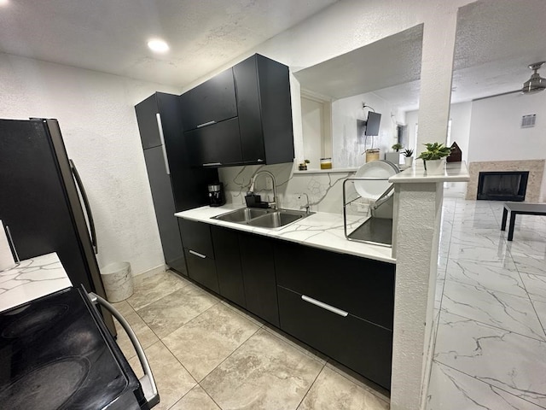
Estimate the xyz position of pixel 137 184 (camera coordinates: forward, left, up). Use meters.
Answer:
(2.65, 1.61, 0.24)

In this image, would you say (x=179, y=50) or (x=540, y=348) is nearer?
(x=540, y=348)

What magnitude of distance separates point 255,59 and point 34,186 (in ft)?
5.58

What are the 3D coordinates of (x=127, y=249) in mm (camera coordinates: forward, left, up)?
(2637, 1726, -531)

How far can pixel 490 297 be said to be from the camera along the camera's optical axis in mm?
1948

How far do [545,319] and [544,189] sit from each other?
4710 mm

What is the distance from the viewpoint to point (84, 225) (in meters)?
1.64

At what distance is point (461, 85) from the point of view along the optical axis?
12.4 ft

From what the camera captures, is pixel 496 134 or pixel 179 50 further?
pixel 496 134

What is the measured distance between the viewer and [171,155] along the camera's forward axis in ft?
7.61

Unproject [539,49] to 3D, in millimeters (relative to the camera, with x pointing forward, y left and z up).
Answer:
(2107, -2529, 1469)

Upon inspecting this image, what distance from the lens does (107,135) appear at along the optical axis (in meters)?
2.39

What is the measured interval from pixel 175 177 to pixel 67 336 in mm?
1877

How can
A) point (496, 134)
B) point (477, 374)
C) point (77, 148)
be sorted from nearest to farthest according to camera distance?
1. point (477, 374)
2. point (77, 148)
3. point (496, 134)

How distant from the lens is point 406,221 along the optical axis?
955 mm

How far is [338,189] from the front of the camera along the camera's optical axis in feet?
5.94

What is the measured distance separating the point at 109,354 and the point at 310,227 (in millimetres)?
1233

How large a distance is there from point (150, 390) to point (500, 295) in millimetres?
2725

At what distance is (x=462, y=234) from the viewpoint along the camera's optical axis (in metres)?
3.32

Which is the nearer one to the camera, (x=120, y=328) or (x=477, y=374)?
(x=477, y=374)

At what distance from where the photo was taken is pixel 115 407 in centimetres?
46

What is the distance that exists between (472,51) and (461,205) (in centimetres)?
422

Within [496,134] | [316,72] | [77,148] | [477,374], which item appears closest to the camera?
[477,374]
